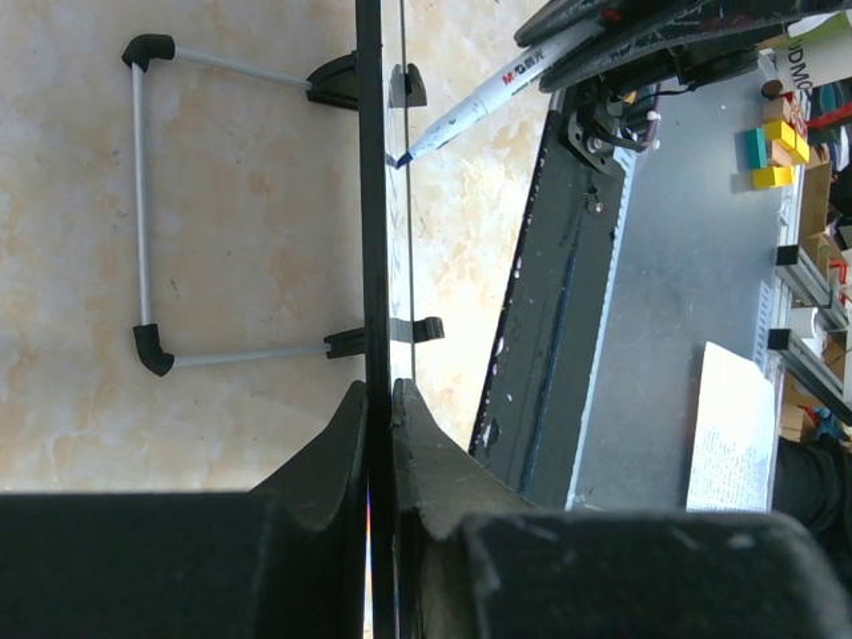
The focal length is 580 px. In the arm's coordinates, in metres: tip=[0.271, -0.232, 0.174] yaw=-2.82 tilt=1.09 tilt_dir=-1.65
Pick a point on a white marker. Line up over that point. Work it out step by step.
White marker: pixel (533, 63)
Going straight down, the gripper lands at: (185, 381)
Error right in the picture ≈ 0.055 m
Error up in the picture ≈ 0.105 m
Picture right, in the arm's axes = (cos(yaw), sin(yaw)) = (cos(-2.82), sin(-2.82)) = (-0.949, -0.316)
Picture up, in the arm's axes = (-sin(yaw), cos(yaw)) = (0.316, -0.949)
Move = error right * picture right + error up * picture up = 0.055 * (-0.949, -0.316) + 0.105 * (0.316, -0.949) = (-0.019, -0.117) m
New position = tip + move = (0.271, -0.232) + (-0.019, -0.117) = (0.252, -0.349) m
Distance to move = sqrt((-0.019)^2 + (-0.117)^2) = 0.119 m
Lined up before moving (within 0.02 m)? 0.119 >= 0.02, so no
